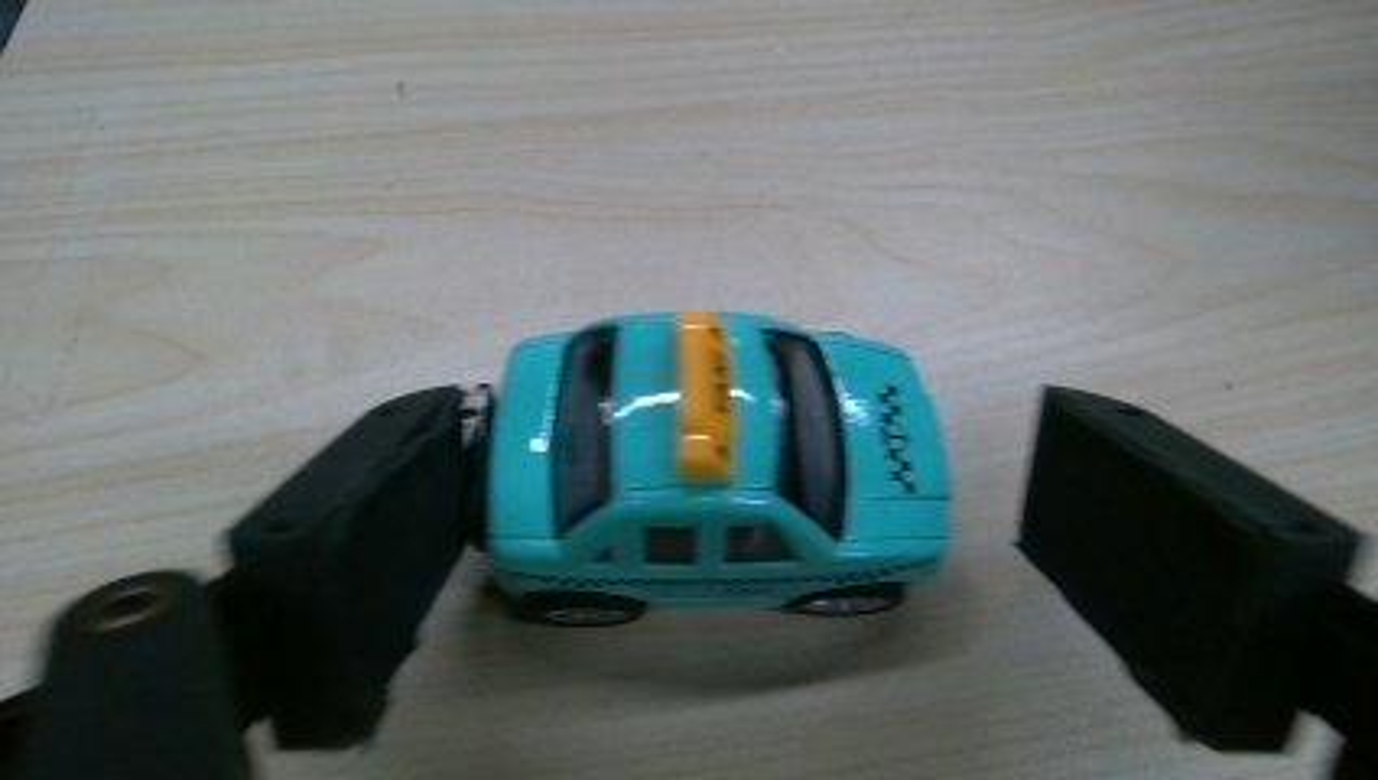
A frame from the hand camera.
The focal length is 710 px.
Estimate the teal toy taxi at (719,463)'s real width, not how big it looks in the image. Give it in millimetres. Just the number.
52
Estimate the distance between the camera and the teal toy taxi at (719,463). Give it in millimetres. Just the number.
72
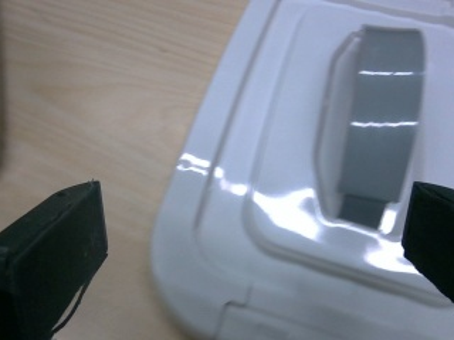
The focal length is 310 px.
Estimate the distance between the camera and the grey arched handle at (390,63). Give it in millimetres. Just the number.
124
